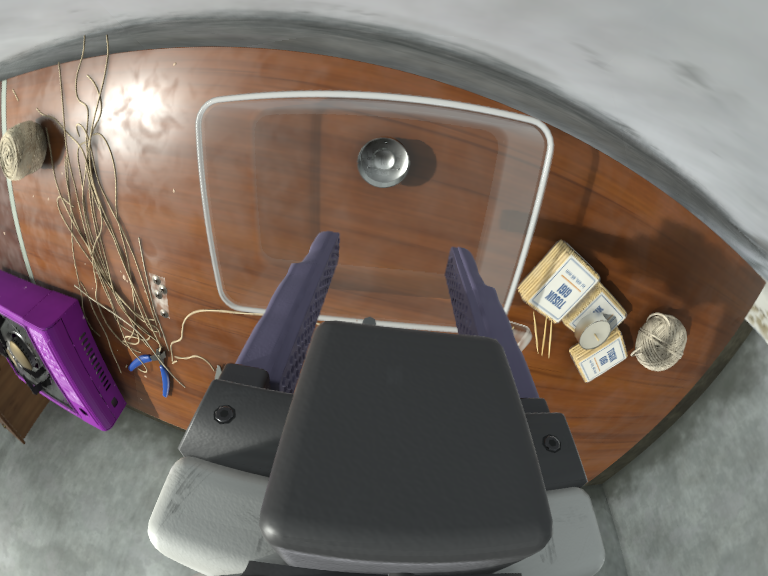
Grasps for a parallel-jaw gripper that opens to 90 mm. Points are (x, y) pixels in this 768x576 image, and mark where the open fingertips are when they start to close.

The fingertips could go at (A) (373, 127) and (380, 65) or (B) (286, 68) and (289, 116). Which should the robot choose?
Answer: A

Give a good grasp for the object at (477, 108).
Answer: [[372, 116], [375, 76]]

